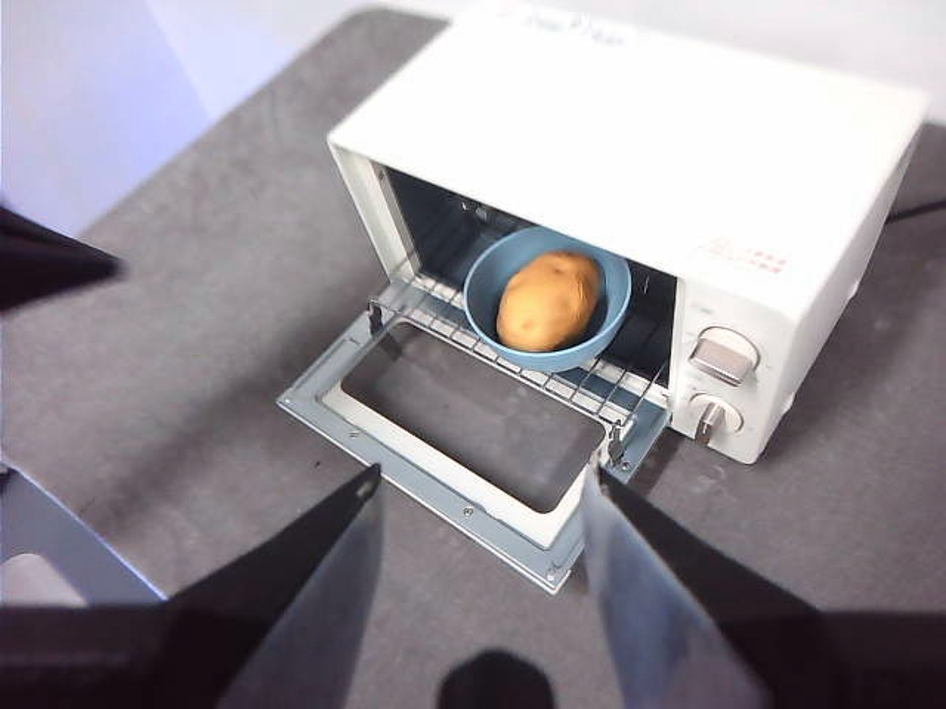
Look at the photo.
Query: which way to nudge the arm for the blue bowl at pixel (497, 265), left or right
Result: right
Query: Report the distance the blue bowl at pixel (497, 265) lies ahead of the fingertips along the gripper's heading.
Result: 384 millimetres
Query: Camera view: the potato at pixel (550, 299) left or right of the gripper?
Result: right
Query: Advance the TCP 200 millimetres along its approach direction: would it remain short of the potato at pixel (550, 299)? Yes or no?
Result: yes
